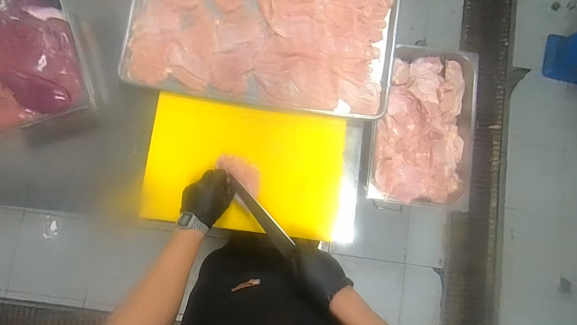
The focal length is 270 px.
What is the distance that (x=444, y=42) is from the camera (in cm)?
155.6

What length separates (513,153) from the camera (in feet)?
6.67

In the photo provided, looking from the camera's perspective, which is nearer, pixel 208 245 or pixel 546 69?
pixel 208 245

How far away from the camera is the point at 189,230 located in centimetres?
51.2

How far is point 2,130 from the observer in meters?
0.64

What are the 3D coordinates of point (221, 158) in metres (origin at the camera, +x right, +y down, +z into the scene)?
(-0.150, -0.009, 0.610)

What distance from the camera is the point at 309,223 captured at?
0.63 meters

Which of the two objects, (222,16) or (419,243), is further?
(419,243)

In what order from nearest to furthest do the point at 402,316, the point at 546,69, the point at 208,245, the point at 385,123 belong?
1. the point at 385,123
2. the point at 208,245
3. the point at 402,316
4. the point at 546,69

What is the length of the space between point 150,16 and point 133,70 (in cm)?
14.5

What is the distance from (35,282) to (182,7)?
1.61m

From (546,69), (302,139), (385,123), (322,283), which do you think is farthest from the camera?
(546,69)

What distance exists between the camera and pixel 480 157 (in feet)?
5.13

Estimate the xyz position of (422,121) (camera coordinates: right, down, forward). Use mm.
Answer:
(440, -134, 888)

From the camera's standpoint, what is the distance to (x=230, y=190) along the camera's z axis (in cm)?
60.8

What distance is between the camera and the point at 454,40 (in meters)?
1.55

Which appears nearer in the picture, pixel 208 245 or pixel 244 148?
pixel 244 148

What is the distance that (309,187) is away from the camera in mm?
640

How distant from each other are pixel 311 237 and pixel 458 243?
1.42m

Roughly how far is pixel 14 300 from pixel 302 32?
187.7 centimetres

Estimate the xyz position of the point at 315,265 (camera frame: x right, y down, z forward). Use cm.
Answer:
(5.2, 19.5, 51.4)

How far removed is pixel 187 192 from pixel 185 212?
4.7cm

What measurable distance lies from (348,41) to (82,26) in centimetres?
68.8
